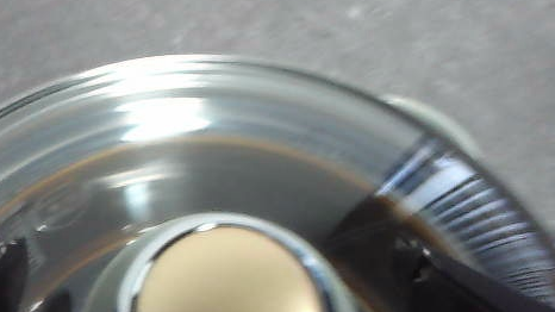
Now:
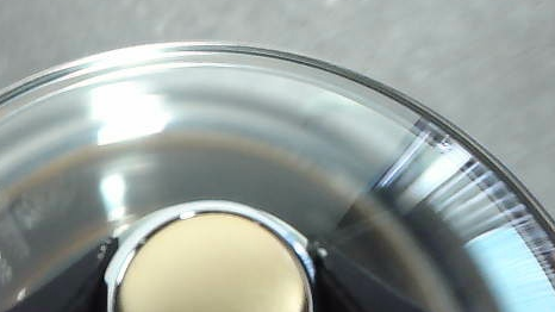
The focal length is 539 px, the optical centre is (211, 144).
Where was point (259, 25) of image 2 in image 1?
[280, 37]
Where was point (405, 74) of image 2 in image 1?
[433, 87]
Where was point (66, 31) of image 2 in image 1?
[82, 42]
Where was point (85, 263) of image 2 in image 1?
on the gripper
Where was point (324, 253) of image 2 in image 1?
moved
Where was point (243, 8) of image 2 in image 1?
[264, 21]
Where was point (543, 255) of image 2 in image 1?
moved
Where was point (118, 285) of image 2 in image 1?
moved
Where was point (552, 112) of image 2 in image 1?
out of view
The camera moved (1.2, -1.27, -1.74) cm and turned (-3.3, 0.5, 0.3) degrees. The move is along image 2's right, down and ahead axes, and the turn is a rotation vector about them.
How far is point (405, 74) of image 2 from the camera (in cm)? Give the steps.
Same point in image 1: (433, 87)
Lens distortion: small
Corrected for the turn = (433, 87) rotated by (3.3, -0.5, -0.3) degrees = (429, 54)
Disparity in x = 429 - 405 = 24 px
Pixels from centre = 429 - 211 = 218 px
Depth = (focal length · move right - pixels from centre · move ahead) / disparity = (539 · 1.2 - 218 · (-1.74)) / 24 = (646.8 - (-379.32)) / 24 = 1026.12 / 24 = 42.8 cm
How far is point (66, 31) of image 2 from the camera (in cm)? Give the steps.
Same point in image 1: (82, 42)
Lens distortion: small
Corrected for the turn = (82, 42) rotated by (3.3, -0.5, -0.3) degrees = (75, 10)
Disparity in y = 10 - 31 = -21 px
Pixels from centre = 10 - 144 = -134 px
Depth = (focal length · move down - pixels from centre · move ahead) / disparity = (539 · (-1.27) - (-134) · (-1.74)) / (-21) = (-684.53 - 233.16) / (-21) = -917.69 / (-21) = 43.7 cm
